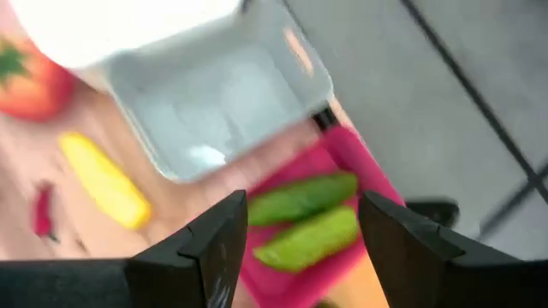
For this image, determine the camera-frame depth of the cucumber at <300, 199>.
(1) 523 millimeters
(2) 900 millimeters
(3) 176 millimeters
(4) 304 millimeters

4

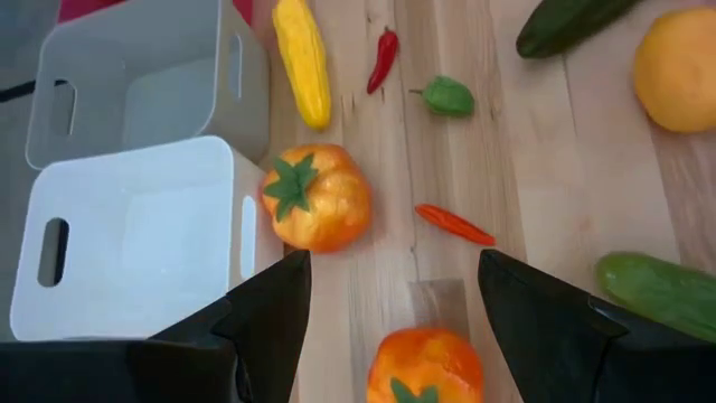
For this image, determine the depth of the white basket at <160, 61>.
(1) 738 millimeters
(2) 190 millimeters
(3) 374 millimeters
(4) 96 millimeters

3

